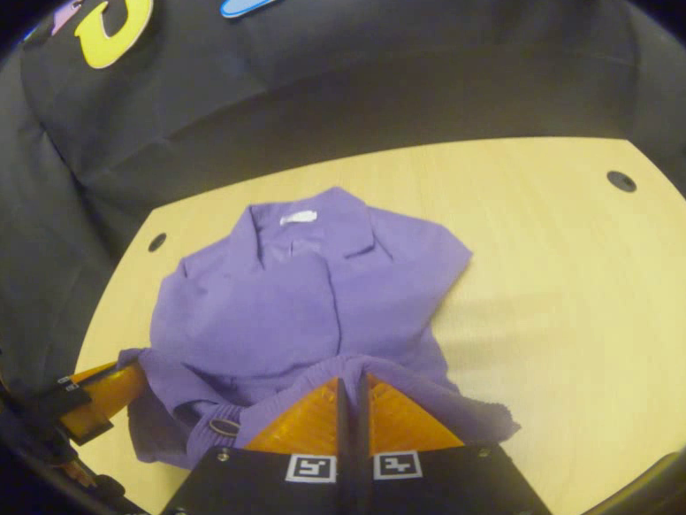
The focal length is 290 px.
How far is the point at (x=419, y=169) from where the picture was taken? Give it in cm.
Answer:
41.1
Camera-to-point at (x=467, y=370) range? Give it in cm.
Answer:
20.7
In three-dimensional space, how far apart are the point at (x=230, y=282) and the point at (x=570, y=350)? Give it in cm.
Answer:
38.6
